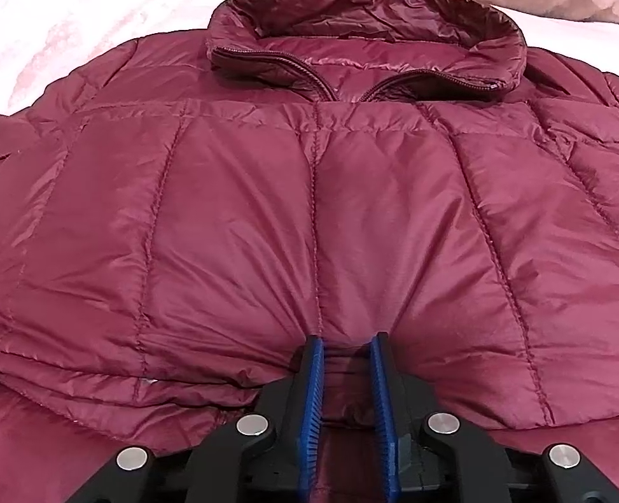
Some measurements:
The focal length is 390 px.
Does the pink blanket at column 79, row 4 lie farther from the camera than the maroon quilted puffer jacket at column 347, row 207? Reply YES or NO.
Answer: YES
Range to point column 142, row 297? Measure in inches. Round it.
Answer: 5 inches or so.
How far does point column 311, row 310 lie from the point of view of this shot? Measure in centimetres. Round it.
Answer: It's about 12 centimetres away.
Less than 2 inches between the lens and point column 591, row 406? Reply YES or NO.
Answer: NO
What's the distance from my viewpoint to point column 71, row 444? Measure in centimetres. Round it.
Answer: About 9 centimetres.
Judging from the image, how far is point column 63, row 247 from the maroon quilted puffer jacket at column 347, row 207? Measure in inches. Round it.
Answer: Roughly 4 inches in a straight line.
